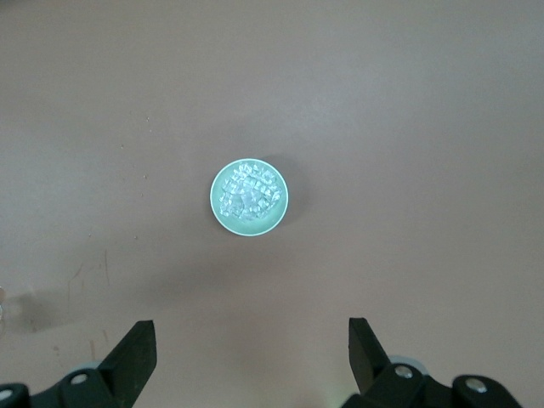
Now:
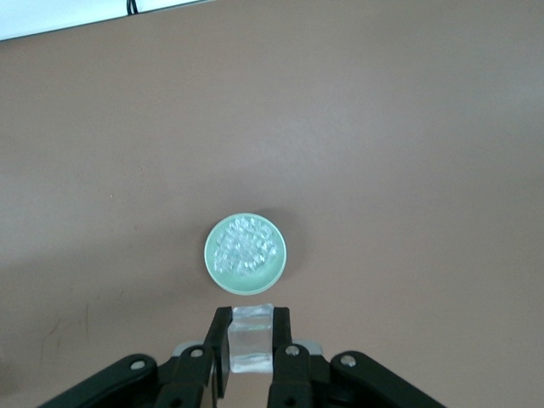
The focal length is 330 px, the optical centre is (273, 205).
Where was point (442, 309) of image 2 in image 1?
[442, 252]
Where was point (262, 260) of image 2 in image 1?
[266, 205]
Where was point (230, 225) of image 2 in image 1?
[235, 171]
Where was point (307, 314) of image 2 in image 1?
[310, 257]
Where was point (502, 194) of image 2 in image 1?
[506, 137]
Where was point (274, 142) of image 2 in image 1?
[275, 89]
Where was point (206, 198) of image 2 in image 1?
[211, 147]
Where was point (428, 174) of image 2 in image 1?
[430, 118]
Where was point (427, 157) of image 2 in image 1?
[428, 101]
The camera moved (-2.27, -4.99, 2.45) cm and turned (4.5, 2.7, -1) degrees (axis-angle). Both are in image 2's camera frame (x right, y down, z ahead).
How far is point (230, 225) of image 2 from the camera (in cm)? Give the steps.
Match in image 1: (235, 171)
Lens distortion: small
Corrected for the turn = (235, 171) rotated by (-4.5, -2.7, 1) degrees = (220, 196)
Disparity in y = 196 - 225 = -29 px
Pixels from centre = 196 - 205 = -9 px
Depth = (focal length * move down - pixels from centre * move ahead) / disparity = (330 * (-4.99) - (-9) * 2.45) / (-29) = (-1646.7 - (-22.05)) / (-29) = -1624.65 / (-29) = 56.0 cm
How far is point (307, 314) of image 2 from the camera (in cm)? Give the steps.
Match in image 1: (310, 257)
Lens distortion: small
Corrected for the turn = (310, 257) rotated by (-4.5, -2.7, 1) degrees = (294, 284)
Disparity in y = 284 - 314 = -30 px
Pixels from centre = 284 - 205 = 79 px
Depth = (focal length * move down - pixels from centre * move ahead) / disparity = (330 * (-4.99) - 79 * 2.45) / (-30) = (-1646.7 - 193.55) / (-30) = -1840.25 / (-30) = 61.3 cm
